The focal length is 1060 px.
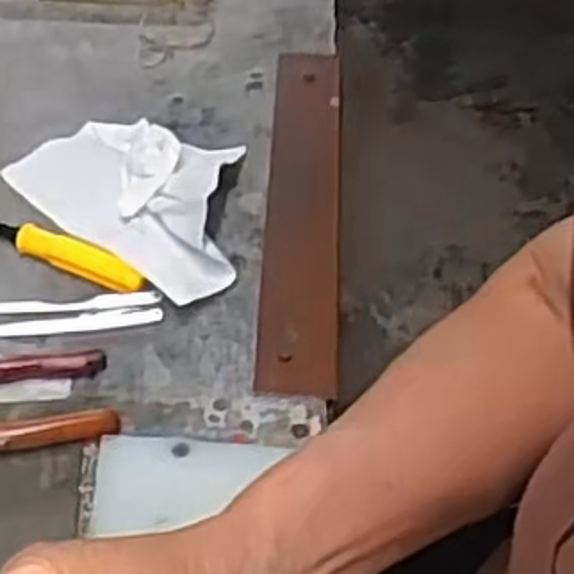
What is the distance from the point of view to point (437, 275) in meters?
1.34

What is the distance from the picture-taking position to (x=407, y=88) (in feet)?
5.12

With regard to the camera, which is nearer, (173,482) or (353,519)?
(353,519)

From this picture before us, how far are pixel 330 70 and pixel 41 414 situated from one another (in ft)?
0.92

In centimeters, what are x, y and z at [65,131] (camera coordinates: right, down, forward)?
(-12.5, -8.7, 59.4)

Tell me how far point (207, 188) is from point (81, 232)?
2.77 inches

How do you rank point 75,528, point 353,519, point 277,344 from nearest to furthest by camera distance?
point 353,519 < point 75,528 < point 277,344

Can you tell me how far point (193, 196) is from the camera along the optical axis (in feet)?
1.72

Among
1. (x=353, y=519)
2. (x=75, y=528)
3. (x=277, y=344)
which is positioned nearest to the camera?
(x=353, y=519)

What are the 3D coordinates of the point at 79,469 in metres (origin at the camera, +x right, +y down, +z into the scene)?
(-0.090, 0.079, 0.452)

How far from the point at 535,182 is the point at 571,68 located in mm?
232

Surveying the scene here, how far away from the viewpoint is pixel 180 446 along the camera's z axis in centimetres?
45.3

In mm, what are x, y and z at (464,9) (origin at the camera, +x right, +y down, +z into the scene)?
(266, -417, 1632)

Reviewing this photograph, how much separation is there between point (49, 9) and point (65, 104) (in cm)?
8.9

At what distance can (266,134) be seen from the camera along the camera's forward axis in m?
0.59

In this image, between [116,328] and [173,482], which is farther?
[116,328]

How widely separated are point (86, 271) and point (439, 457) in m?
0.22

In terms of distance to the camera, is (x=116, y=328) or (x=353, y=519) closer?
(x=353, y=519)

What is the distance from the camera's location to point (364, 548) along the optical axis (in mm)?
356

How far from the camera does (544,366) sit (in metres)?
0.39

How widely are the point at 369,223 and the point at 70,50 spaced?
2.558ft

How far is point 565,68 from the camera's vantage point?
61.38 inches

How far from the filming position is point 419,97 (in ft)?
5.03
